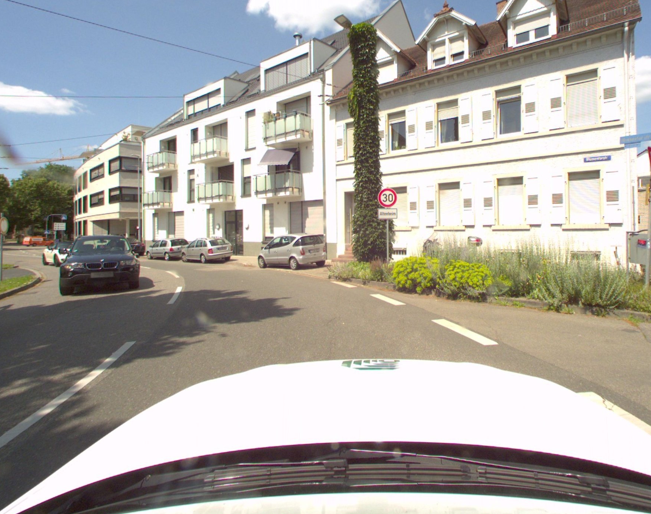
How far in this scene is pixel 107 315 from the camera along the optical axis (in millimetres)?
7661

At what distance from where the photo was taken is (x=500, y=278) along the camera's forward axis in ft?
24.9

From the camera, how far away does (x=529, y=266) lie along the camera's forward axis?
25.3ft

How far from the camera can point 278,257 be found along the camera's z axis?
16959mm

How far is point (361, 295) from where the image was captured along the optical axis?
8802 mm

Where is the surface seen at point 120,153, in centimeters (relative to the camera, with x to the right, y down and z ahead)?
(-2019, -1038, 3762)

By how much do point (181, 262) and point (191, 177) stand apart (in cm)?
802

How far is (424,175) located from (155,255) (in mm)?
18874

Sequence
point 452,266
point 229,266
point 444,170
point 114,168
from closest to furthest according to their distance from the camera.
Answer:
point 452,266
point 444,170
point 229,266
point 114,168

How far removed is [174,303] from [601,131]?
14279 mm

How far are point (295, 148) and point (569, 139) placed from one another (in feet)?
45.5

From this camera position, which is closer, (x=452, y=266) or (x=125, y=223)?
(x=452, y=266)

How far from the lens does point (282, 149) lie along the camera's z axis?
2074 cm

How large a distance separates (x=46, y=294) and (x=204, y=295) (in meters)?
5.15

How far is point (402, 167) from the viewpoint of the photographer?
16447 millimetres

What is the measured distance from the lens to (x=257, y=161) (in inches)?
916

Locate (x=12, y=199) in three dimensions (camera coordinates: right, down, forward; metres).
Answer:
(-65.82, -12.52, 83.92)

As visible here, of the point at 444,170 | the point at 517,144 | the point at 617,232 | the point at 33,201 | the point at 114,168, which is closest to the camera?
the point at 617,232

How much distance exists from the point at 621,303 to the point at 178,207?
29712mm

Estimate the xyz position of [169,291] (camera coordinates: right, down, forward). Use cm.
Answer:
(-415, 89, 1047)

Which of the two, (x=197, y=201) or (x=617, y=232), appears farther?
(x=197, y=201)

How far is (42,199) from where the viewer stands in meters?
83.9

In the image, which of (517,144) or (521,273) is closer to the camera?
(521,273)
